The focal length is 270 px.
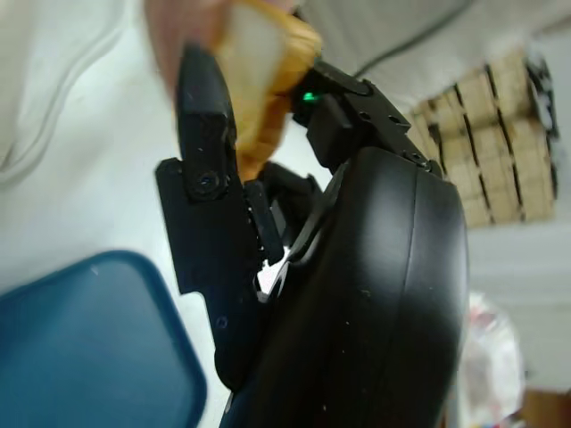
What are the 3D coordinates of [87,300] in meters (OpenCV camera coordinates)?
(-0.134, 0.064, 0.188)

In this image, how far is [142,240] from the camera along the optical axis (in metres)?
0.23

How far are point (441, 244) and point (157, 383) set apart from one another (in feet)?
0.77

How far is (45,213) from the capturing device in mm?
185

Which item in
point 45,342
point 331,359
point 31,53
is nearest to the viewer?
point 331,359

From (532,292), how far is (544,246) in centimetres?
54.2

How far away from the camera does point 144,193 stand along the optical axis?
24.4 centimetres

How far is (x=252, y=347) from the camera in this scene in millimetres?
69

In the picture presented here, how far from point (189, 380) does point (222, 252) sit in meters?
0.21

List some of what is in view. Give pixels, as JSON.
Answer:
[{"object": "toast", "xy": [260, 80]}]

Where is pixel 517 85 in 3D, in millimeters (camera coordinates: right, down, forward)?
(2462, -1291, 2709)

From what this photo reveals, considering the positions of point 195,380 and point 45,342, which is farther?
point 195,380

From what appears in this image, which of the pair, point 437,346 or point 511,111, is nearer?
point 437,346

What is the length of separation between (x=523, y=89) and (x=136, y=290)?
12.660 ft

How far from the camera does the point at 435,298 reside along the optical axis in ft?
0.20

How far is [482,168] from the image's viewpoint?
3026 millimetres

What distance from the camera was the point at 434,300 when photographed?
0.198ft

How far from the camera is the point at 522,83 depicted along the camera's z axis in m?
2.69
